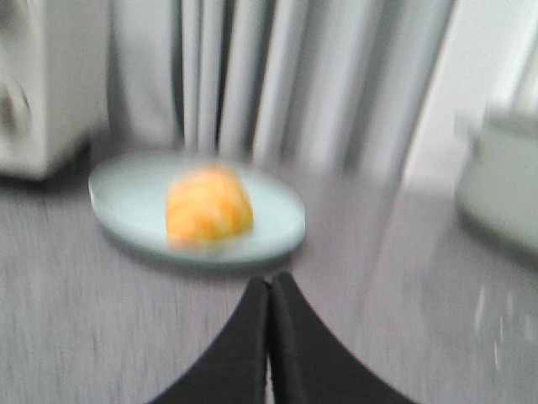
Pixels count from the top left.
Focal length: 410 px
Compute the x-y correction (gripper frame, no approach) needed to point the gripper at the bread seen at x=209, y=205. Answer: 5.3 centimeters left, then 6.8 centimeters down
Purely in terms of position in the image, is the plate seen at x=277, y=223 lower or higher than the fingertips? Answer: higher
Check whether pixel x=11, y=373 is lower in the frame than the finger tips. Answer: yes
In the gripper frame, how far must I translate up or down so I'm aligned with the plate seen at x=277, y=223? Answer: 11.3 centimeters down
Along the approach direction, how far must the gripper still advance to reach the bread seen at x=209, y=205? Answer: approximately 24.0 centimeters
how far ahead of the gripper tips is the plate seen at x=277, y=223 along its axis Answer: approximately 30.1 centimeters
